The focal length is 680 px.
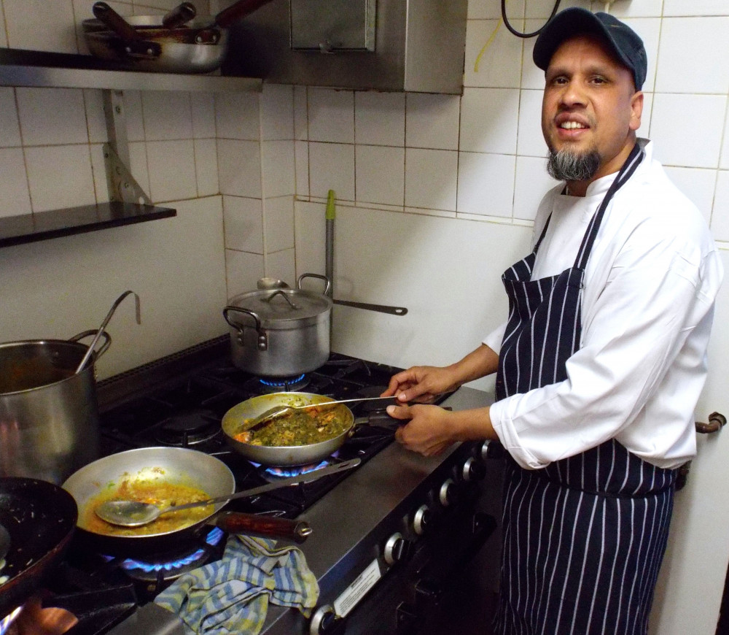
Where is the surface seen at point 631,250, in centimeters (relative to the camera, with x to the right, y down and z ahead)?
(38, -10, 98)

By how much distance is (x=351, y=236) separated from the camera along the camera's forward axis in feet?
5.65

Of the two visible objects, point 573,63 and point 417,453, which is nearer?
point 573,63

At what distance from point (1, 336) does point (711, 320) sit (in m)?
1.27

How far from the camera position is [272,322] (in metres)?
1.43

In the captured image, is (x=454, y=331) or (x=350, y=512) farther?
(x=454, y=331)

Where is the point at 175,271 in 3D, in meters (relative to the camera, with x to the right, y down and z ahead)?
(-0.45, -0.11, 1.63)

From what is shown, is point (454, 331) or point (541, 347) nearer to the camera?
point (541, 347)

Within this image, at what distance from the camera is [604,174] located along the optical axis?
1109 mm

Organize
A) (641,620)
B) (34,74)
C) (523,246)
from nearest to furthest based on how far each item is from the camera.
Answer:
(34,74) < (641,620) < (523,246)

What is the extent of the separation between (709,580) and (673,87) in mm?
996

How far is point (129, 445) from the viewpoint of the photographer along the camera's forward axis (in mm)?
1252

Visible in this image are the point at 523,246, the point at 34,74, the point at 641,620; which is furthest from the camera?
the point at 523,246

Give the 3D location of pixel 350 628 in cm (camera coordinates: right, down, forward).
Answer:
(-2, 48, 105)

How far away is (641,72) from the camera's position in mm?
1043

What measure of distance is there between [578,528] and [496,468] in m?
0.35

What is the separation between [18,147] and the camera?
50.2 inches

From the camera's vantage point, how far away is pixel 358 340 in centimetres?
180

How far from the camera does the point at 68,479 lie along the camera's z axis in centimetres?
105

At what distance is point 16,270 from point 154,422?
390 millimetres

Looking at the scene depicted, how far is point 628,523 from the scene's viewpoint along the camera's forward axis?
1095 mm

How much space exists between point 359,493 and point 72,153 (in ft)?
2.91

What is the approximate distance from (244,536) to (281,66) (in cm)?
94
